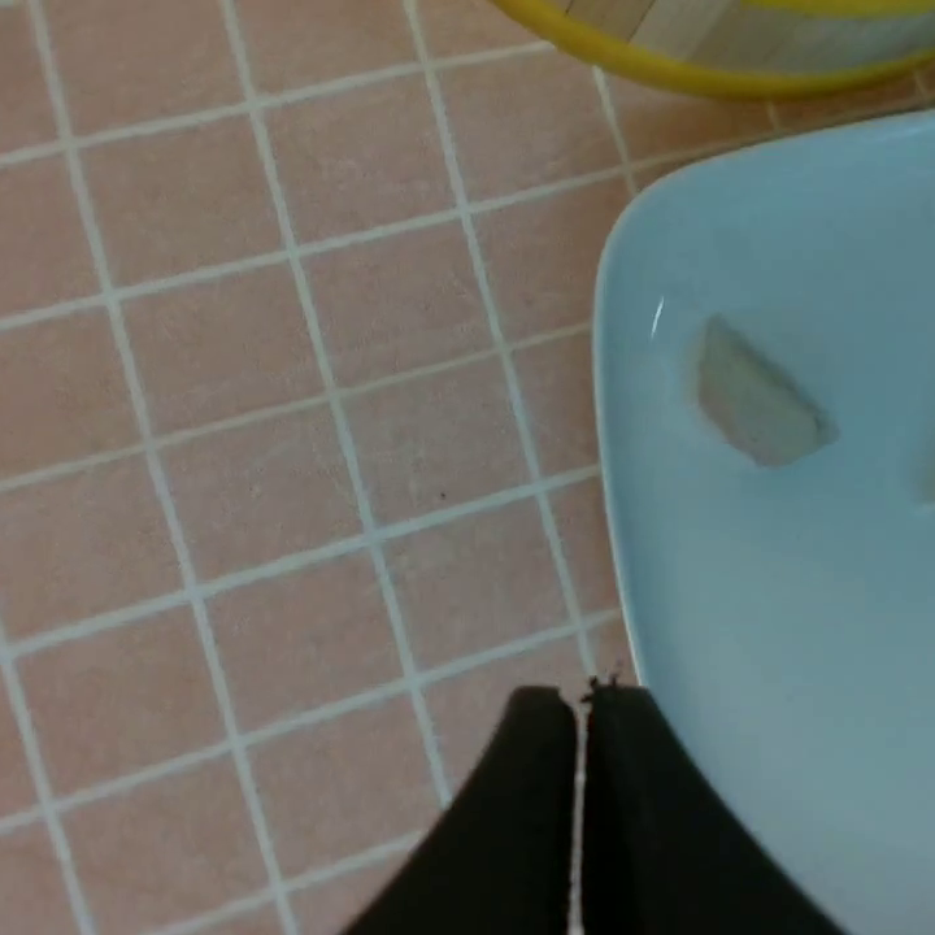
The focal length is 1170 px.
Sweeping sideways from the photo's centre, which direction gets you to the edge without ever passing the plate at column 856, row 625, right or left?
left
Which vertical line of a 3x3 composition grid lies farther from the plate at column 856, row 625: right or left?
left
